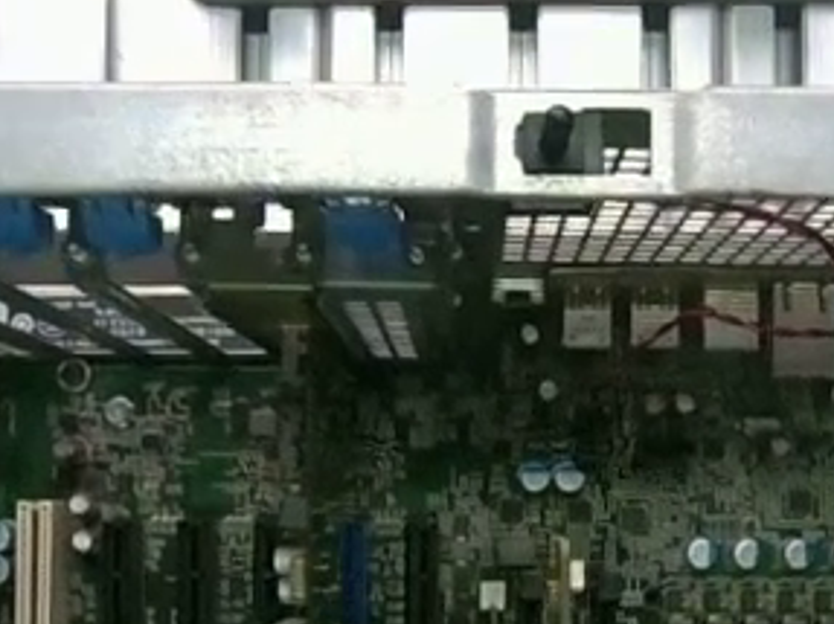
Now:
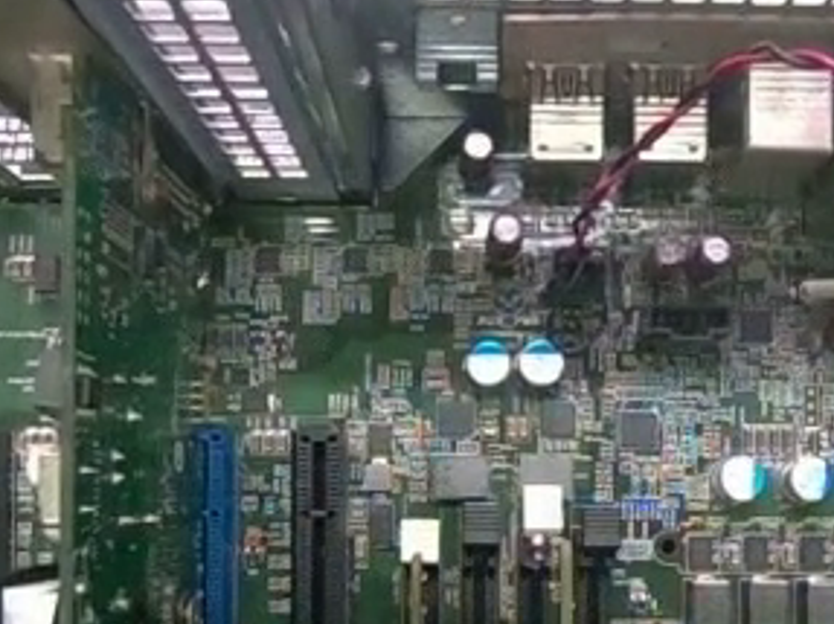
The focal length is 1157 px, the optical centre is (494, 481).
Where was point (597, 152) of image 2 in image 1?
[606, 342]
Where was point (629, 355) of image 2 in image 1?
[627, 468]
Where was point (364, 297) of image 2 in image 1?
[452, 430]
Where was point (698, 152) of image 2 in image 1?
[673, 346]
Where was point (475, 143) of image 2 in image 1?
[527, 332]
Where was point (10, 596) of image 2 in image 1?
out of view
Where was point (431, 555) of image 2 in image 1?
[500, 605]
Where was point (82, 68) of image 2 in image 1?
[312, 334]
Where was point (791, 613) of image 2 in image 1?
out of view
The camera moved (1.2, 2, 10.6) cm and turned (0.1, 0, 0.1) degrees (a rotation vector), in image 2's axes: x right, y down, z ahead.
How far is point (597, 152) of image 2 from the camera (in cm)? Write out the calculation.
Same point in image 1: (606, 342)
Lens distortion: small
With the camera's turn undone = (606, 342) rotated by (-0.1, 0, -0.1) degrees = (606, 344)
Shift in y = 344 - 152 = 192 px
Pixels from centre = 344 - 481 = -137 px
Depth = (focal length · move down - pixels from centre · move ahead) / shift = (1157 · 2 - (-137) · 10.6) / 192 = (2314 - (-1452.2)) / 192 = 3766.2 / 192 = 19.6 cm
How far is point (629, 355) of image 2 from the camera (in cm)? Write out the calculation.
Same point in image 1: (627, 468)
Lens distortion: small
With the camera's turn undone = (627, 468) rotated by (-0.1, 0, -0.1) degrees = (627, 470)
Shift in y = 470 - 355 = 115 px
Pixels from centre = 470 - 481 = -11 px
Depth = (focal length · move down - pixels from centre · move ahead) / shift = (1157 · 2 - (-11) · 10.6) / 115 = (2314 - (-116.6)) / 115 = 2430.6 / 115 = 21.1 cm
